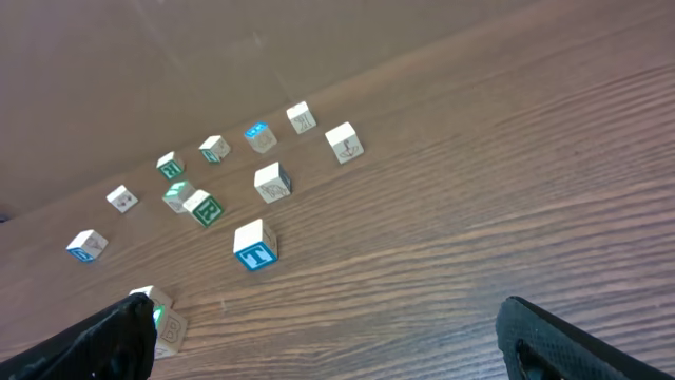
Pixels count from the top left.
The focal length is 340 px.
Question: What's the sideways correction so the jaws line up with the white-and-blue cube at pixel (258, 135)?
A) left by 4.2 inches
B) right by 4.2 inches
Answer: A

Question: Going 29 inches along the direction the fingers point: short of the white-and-blue cube at pixel (258, 135) still?
A) No
B) Yes
Answer: A

Question: Looking at this frame, should the TCP go left to align with the pale cube at pixel (272, 181)?
A) No
B) Yes
Answer: B

Question: Along the viewing direction, how far away is the pale cube at pixel (272, 181)?
A) 9.2 inches
B) 14.6 inches
Answer: B

